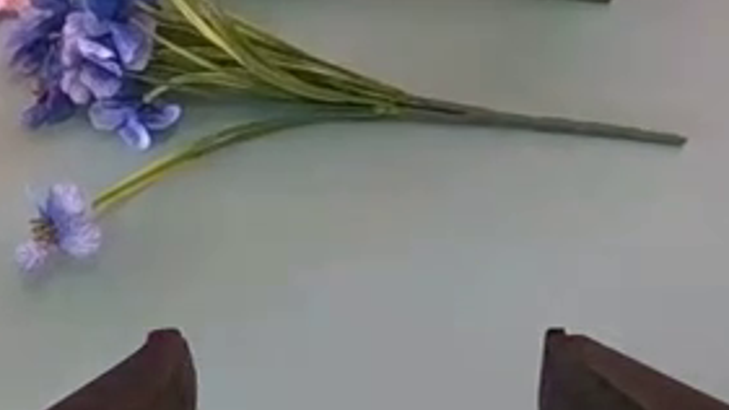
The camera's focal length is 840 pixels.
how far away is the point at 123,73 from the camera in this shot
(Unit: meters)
roughly 0.336 meters

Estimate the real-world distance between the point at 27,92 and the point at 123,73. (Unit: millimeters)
roughly 59 millimeters

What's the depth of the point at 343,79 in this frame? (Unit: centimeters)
roughly 35.6 centimeters

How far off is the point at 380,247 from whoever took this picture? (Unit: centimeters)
roughly 32.4 centimeters

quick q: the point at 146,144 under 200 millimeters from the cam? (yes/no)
no

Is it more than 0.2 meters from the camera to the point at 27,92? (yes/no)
yes

